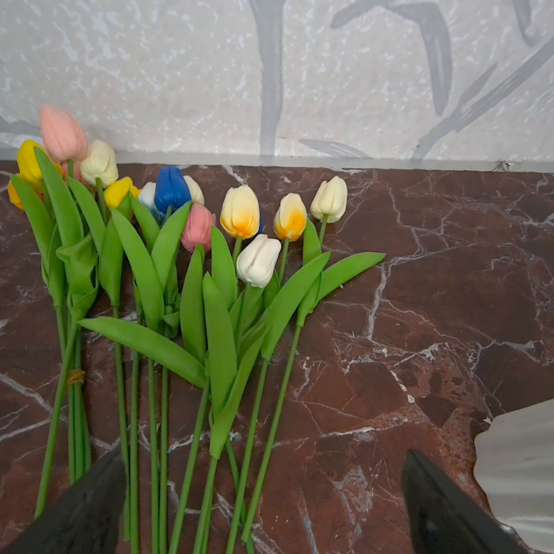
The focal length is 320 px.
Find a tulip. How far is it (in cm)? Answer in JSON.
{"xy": [61, 132], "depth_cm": 28.2}
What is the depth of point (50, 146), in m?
0.28
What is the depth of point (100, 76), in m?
0.35
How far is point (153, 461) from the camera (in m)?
0.23
